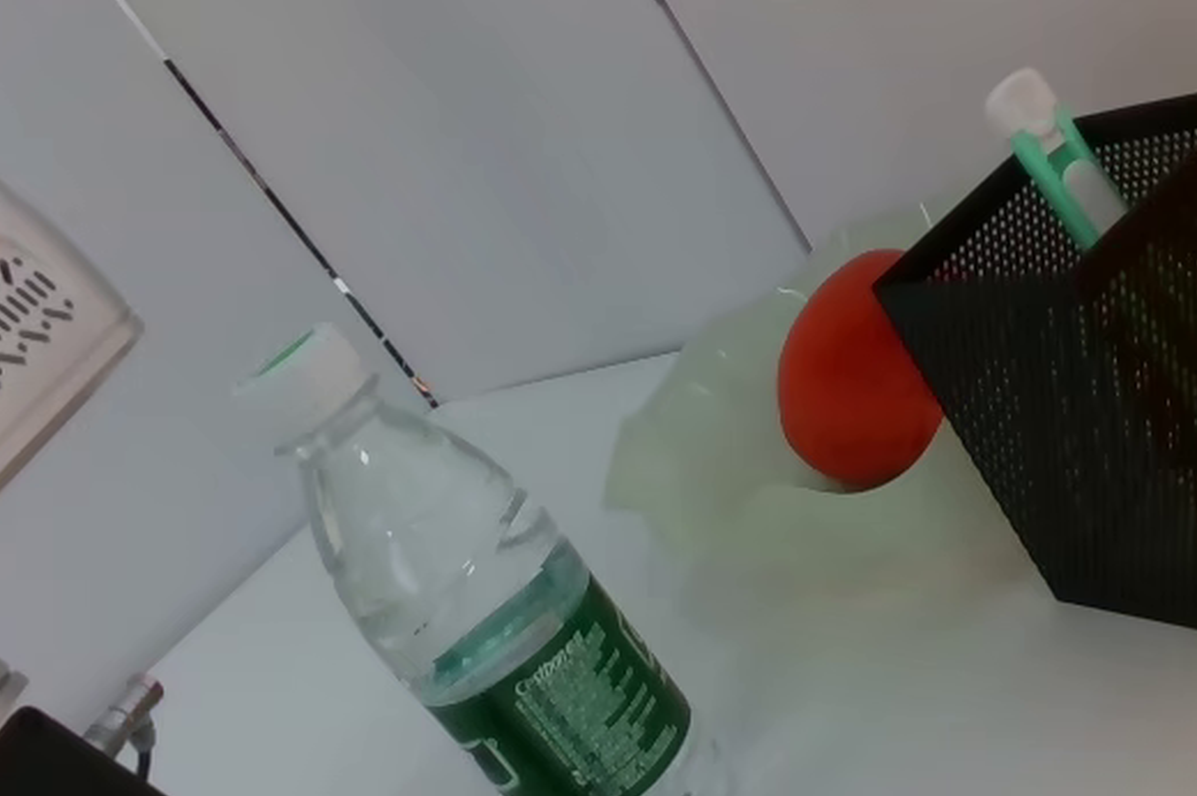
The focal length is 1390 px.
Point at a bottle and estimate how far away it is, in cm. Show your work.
Location: (461, 578)
Edge pixels: (397, 674), (566, 539)
Span in pixels = sqrt((566 - 397)**2 + (674 - 539)**2) = 216 px
Real span ~ 5.8 cm
Distance = focal length * real span / span in pixels = 1390 * 5.8 / 216 = 37.3 cm
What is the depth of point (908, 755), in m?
0.38
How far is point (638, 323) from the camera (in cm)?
78.7
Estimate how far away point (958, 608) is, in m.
0.42
